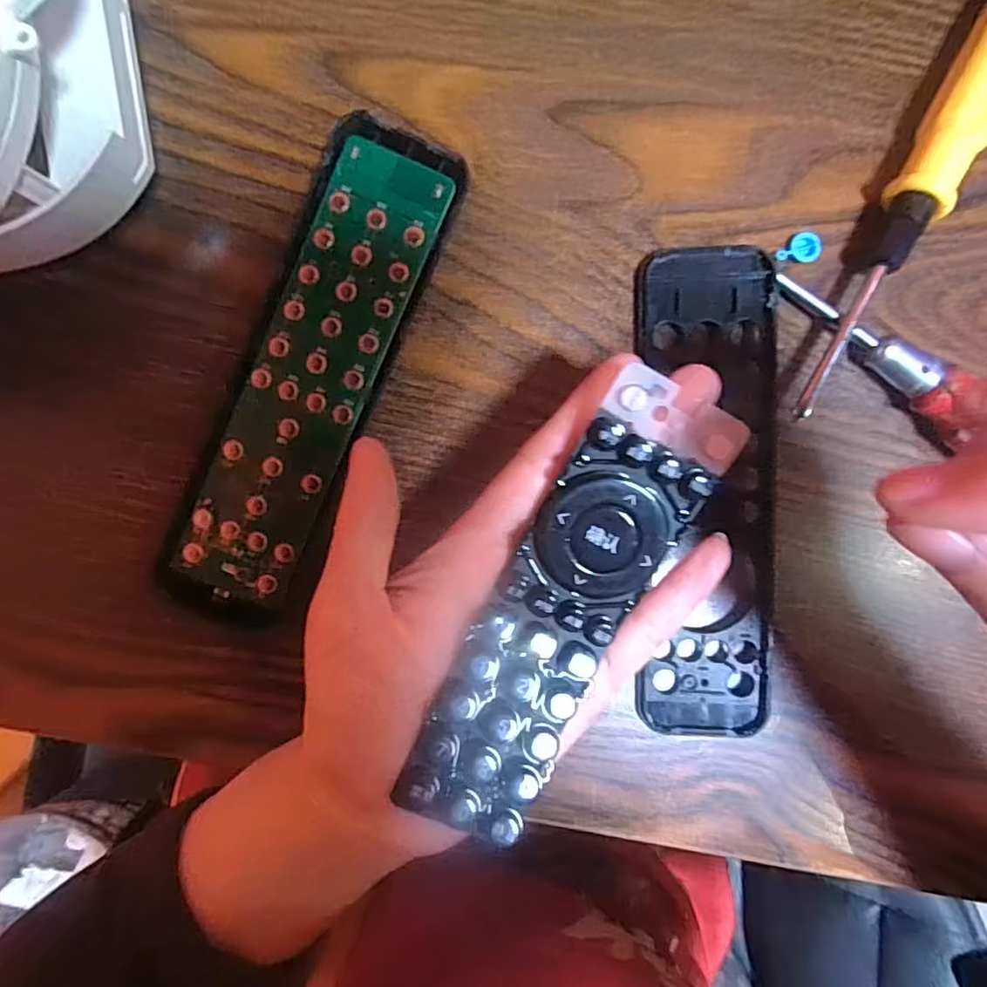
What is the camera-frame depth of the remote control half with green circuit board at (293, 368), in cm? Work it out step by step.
Edge pixels: (411, 135), (210, 612)
Actual size across the view ≈ 17.1 cm
Size in pixels = sqrt((411 - 210)^2 + (612 - 135)^2) = 518 px
Focal length ≈ 590 px
Depth = focal length * actual size / size in pixels = 590 * 17.1 / 518 = 19.5 cm
